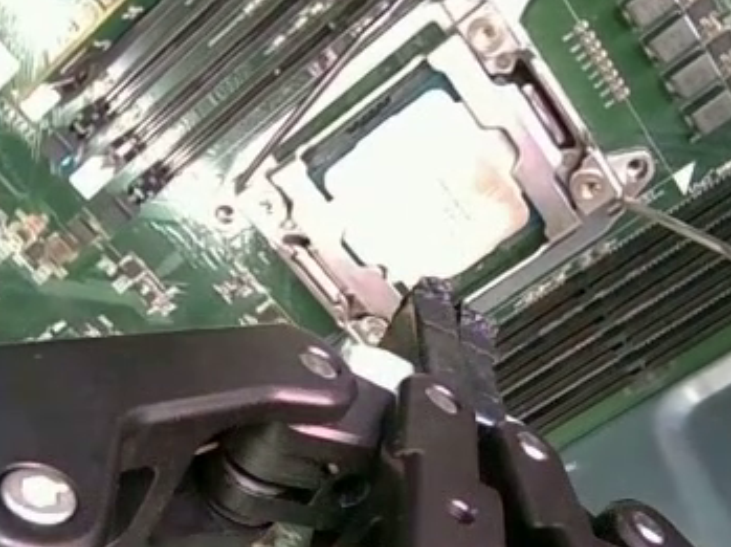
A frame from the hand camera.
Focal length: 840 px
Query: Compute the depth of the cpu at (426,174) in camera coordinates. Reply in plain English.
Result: From the lens, the cpu at (426,174) is about 21.0 centimeters away.
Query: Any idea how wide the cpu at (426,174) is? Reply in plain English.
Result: A gripper closing on the cpu at (426,174) needs an opening of about 4.7 centimeters.
